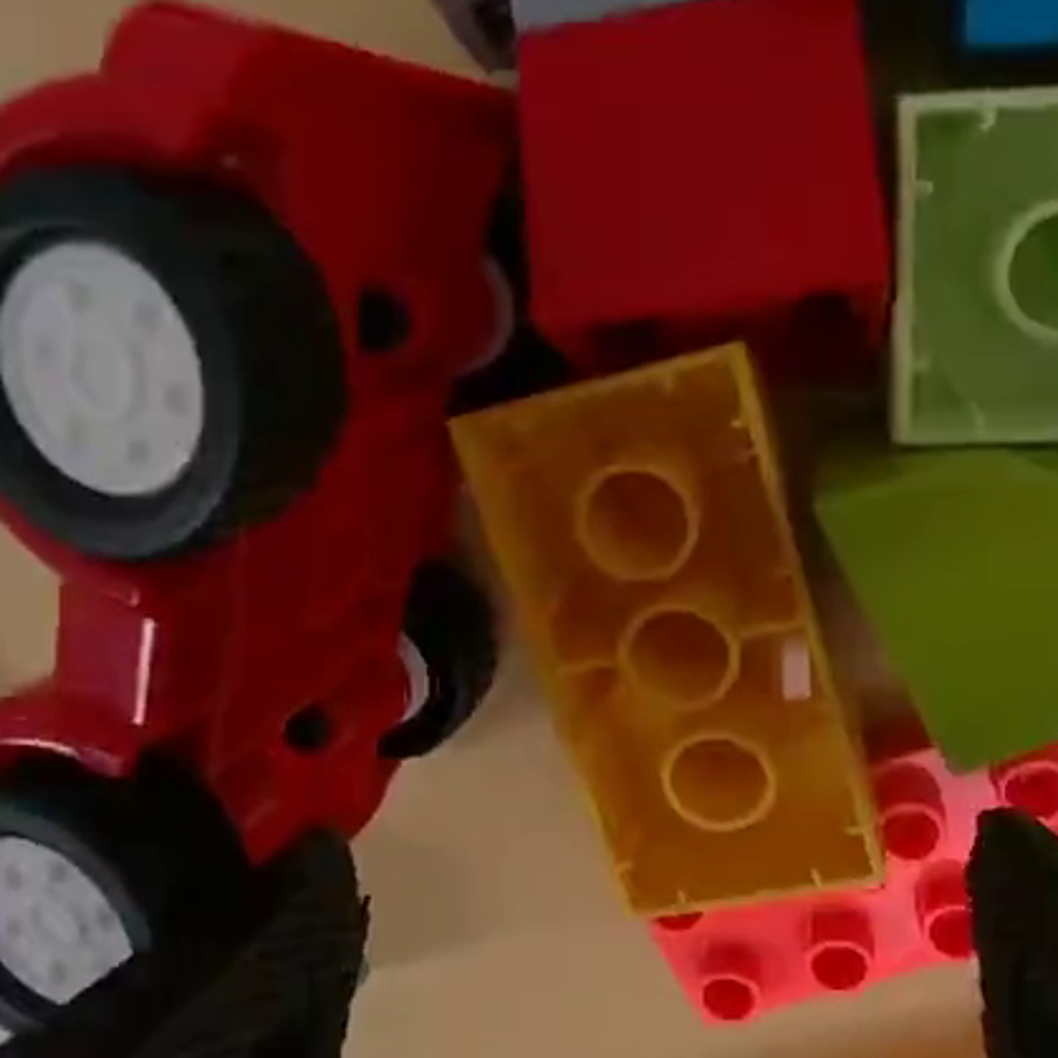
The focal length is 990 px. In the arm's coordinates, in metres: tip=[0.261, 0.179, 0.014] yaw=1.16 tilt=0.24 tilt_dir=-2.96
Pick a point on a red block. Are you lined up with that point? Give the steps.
Red block: pixel (700, 142)
Going straight down, the gripper lands at: (691, 763)
Error right in the image ≈ 0.001 m
Error up in the image ≈ 0.067 m
Image right, in the arm's axes = (cos(yaw), sin(yaw)) = (cos(1.16), sin(1.16)) = (0.399, 0.917)
Image up, in the arm's axes = (-sin(yaw), cos(yaw)) = (-0.917, 0.399)
Move = error right × image right + error up × image up = 0.001 × (0.399, 0.917) + 0.067 × (-0.917, 0.399) = (-0.061, 0.028) m
New position = tip + move = (0.261, 0.179) + (-0.061, 0.028) = (0.200, 0.207) m
Distance to move = √((-0.061)² + 0.028²) = 0.067 m
Lined up (within 0.02 m)? 0.067 ≥ 0.02, so no
